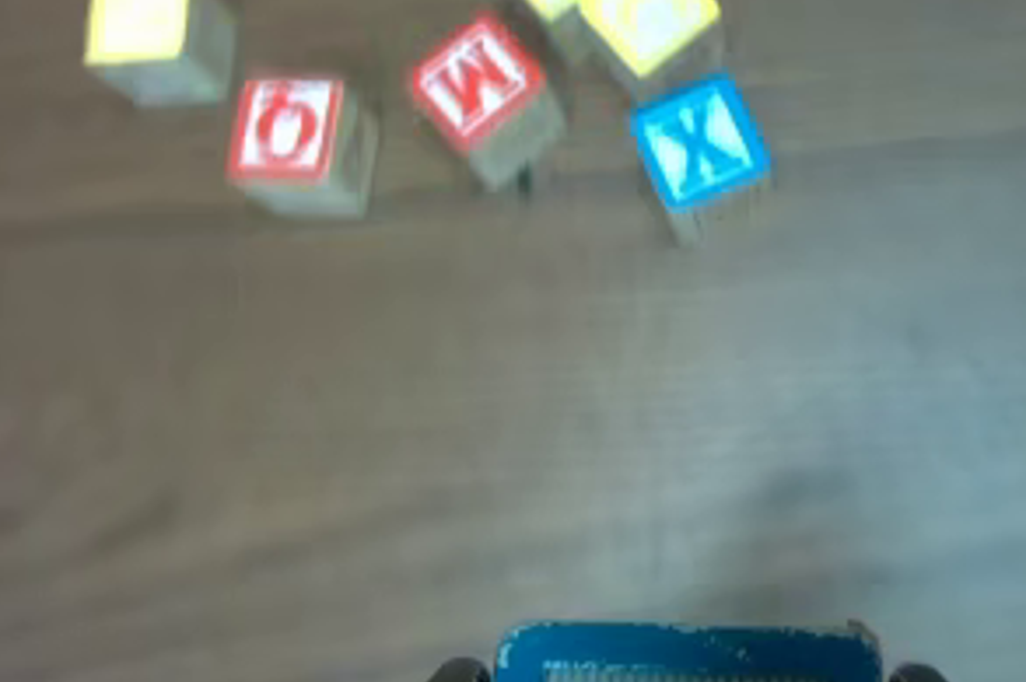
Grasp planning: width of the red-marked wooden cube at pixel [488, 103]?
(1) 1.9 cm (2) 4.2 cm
(2) 4.2 cm
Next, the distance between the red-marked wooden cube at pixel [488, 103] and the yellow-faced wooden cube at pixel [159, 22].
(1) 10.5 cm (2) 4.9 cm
(1) 10.5 cm
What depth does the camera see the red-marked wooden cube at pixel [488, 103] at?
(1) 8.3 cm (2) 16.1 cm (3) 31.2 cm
(3) 31.2 cm
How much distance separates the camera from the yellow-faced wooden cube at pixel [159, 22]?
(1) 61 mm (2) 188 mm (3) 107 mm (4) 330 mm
(4) 330 mm
